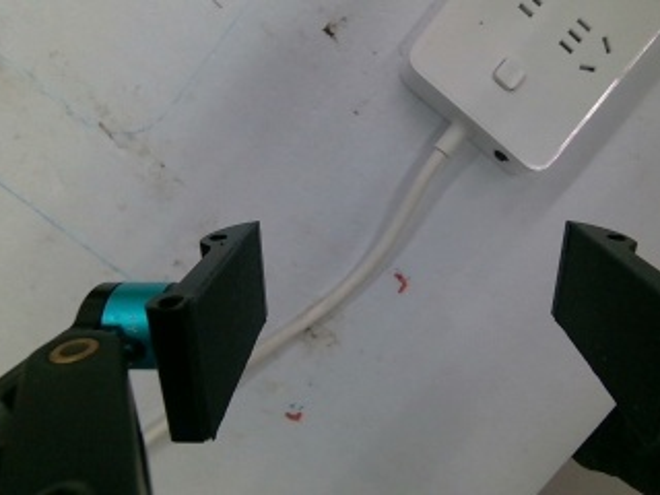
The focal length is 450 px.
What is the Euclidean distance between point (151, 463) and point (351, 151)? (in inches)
7.9
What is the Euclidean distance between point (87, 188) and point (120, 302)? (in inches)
7.2
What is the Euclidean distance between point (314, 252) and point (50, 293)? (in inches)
5.5
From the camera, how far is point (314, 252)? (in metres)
0.238
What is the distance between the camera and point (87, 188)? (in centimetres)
24.0
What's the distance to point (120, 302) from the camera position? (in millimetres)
86
